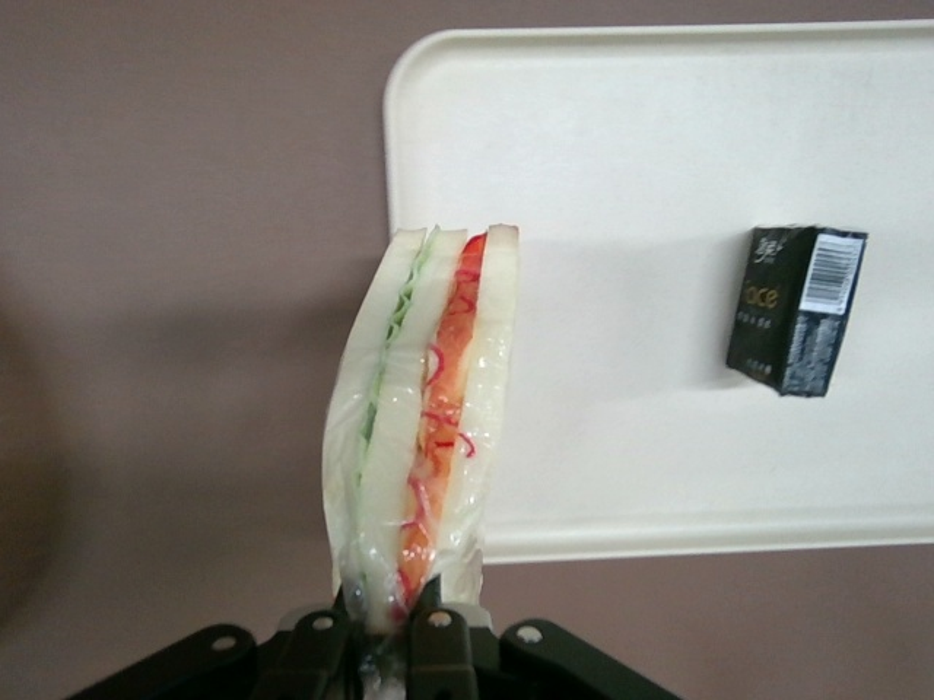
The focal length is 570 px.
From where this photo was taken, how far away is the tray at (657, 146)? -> Its depth is about 28.0 cm.
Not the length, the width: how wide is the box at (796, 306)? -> The box at (796, 306): about 5.1 cm.
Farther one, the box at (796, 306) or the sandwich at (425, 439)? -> The box is deeper.
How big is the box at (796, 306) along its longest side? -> It measures roughly 7.3 cm.
